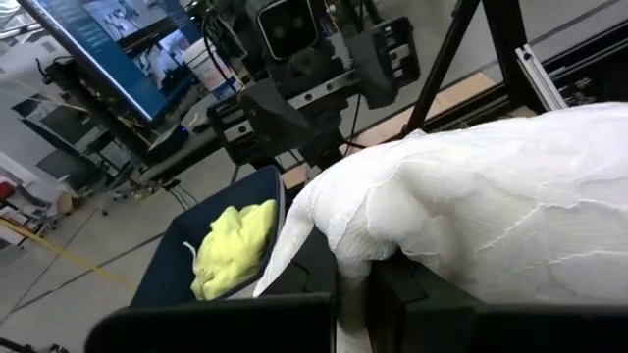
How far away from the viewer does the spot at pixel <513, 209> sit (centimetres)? 7 cm
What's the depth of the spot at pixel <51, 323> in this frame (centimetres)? 311 cm
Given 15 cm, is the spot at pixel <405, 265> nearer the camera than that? Yep
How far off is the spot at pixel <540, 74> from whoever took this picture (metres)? 0.48 m
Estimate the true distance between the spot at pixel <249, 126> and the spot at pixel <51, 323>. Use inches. 161 in
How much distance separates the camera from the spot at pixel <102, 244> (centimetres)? 400 cm
